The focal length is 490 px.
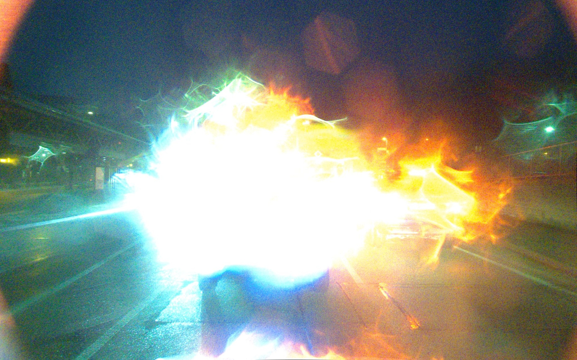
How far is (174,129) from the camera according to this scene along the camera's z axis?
1562 centimetres

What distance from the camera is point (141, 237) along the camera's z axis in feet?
40.5

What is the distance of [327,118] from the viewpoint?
165 feet

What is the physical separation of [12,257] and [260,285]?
5.85 m

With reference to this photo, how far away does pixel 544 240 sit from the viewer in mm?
10865

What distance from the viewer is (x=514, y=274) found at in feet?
26.6

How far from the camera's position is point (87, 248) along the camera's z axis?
10446 mm

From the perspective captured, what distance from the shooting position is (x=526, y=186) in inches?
684

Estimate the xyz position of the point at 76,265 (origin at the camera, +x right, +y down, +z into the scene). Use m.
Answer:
(-3.71, 1.44, 8.31)

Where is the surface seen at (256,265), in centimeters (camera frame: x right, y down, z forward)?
(-46, 104, 598)

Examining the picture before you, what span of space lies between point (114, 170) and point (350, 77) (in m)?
26.2

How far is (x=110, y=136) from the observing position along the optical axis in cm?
3776

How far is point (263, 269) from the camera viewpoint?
5.96 m

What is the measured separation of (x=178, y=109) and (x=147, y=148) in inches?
1534

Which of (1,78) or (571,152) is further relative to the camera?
(1,78)

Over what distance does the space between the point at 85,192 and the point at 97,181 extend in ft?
24.5

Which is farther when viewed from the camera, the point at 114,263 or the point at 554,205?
the point at 554,205

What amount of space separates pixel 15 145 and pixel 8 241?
666 centimetres

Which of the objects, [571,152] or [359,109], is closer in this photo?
[571,152]

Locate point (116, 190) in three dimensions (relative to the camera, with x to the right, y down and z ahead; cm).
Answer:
(-1224, 86, 3363)

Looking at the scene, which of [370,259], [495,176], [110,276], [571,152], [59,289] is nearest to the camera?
[59,289]

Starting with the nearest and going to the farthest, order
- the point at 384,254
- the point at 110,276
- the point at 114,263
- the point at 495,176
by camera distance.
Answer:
the point at 110,276, the point at 114,263, the point at 384,254, the point at 495,176

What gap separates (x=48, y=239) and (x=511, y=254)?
10.5 meters
